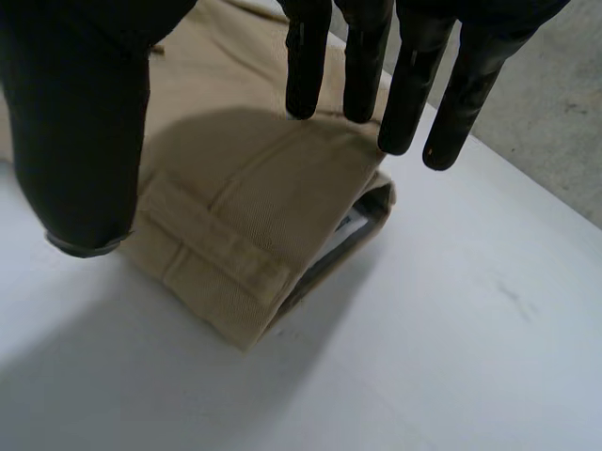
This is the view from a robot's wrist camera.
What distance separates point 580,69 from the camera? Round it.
Approximately 0.50 metres
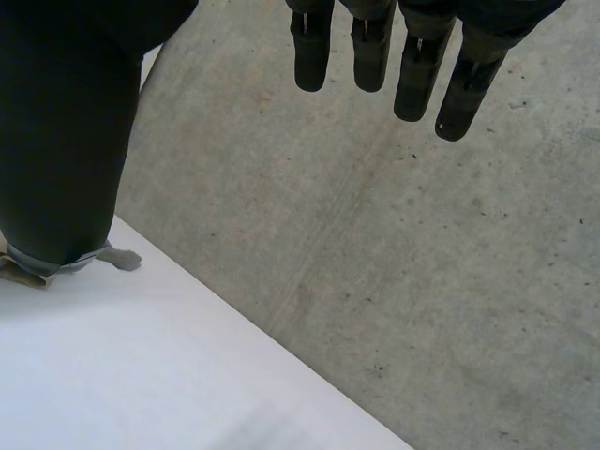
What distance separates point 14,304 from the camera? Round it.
Approximately 0.43 metres
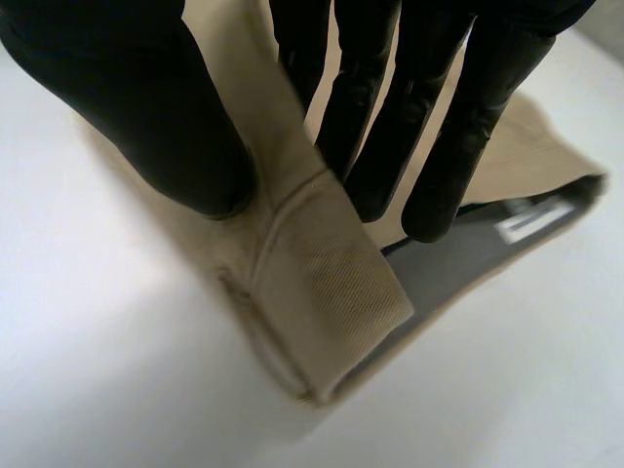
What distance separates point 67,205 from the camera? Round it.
Approximately 0.21 metres
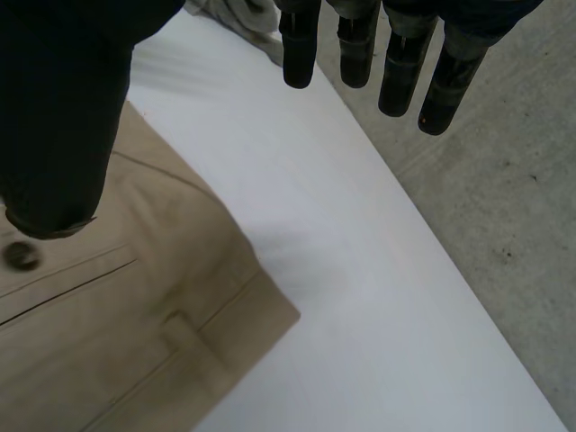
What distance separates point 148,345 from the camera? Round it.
Approximately 0.22 metres
